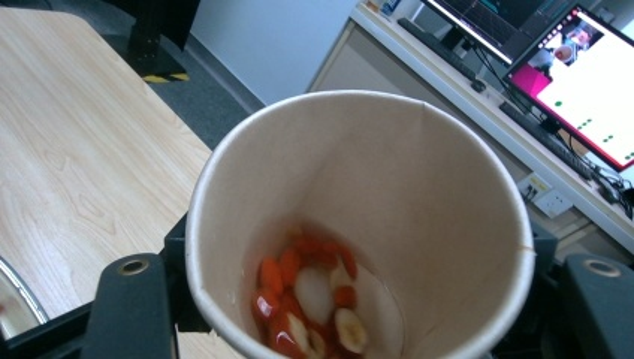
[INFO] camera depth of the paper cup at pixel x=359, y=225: 133 mm.
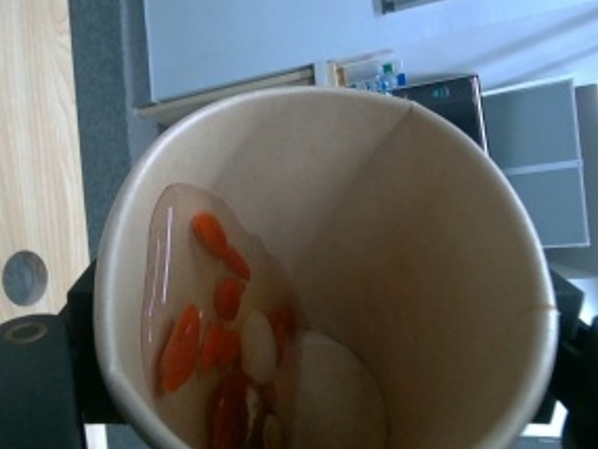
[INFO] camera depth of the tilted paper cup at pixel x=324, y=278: 142 mm.
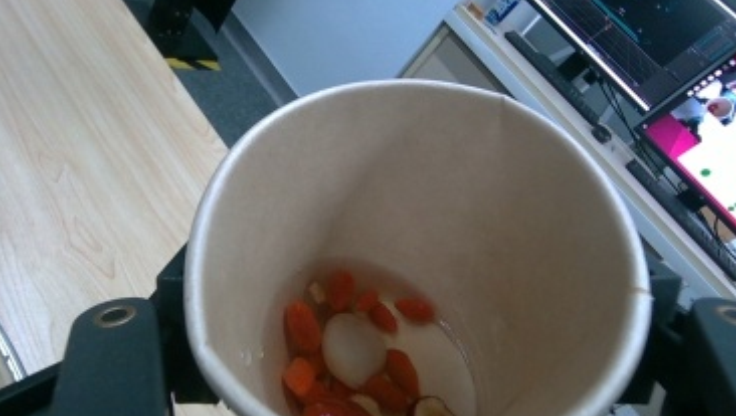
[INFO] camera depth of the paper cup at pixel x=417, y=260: 135 mm.
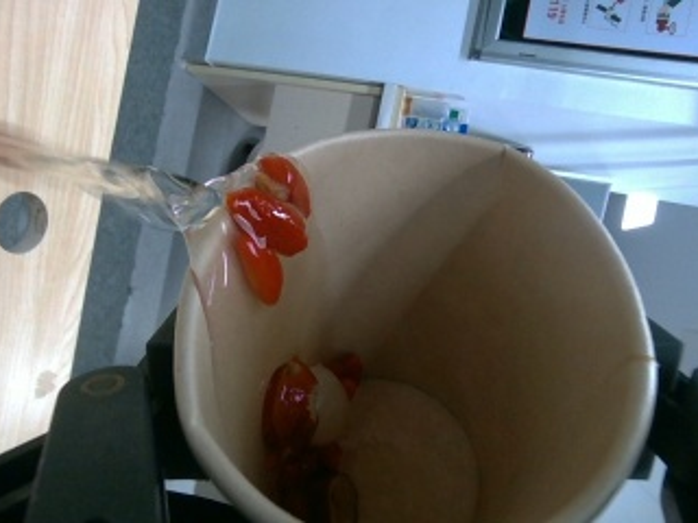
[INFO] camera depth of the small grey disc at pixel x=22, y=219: 372 mm.
